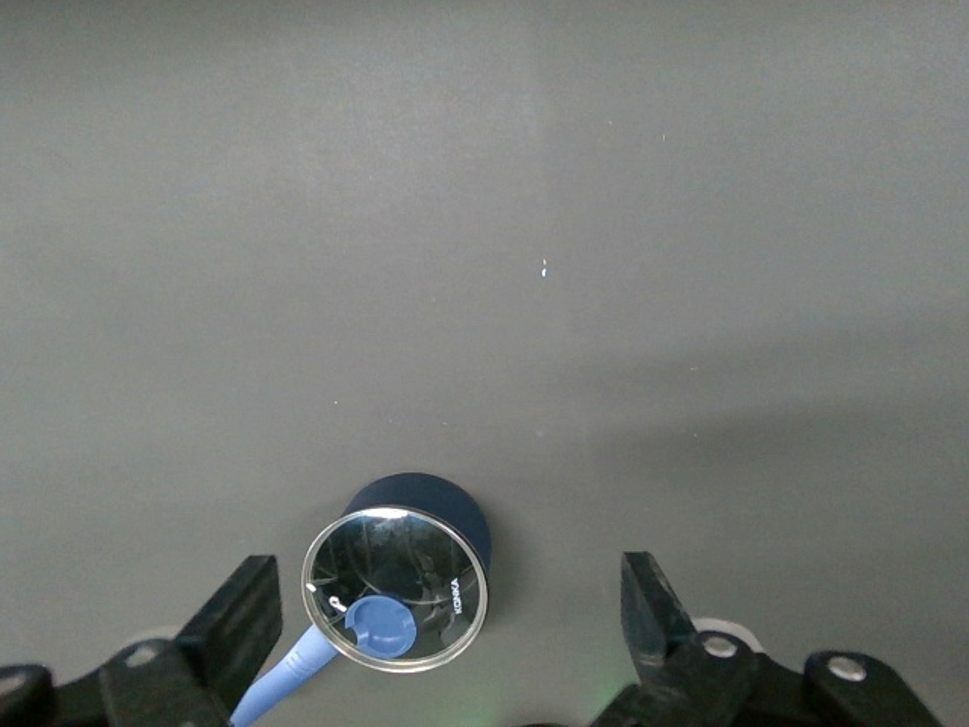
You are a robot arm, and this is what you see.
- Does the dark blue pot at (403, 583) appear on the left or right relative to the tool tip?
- Left.
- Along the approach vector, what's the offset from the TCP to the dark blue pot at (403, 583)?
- 0.352 meters.
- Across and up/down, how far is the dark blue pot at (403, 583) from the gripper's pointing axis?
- Left 0.068 meters, down 0.163 meters.
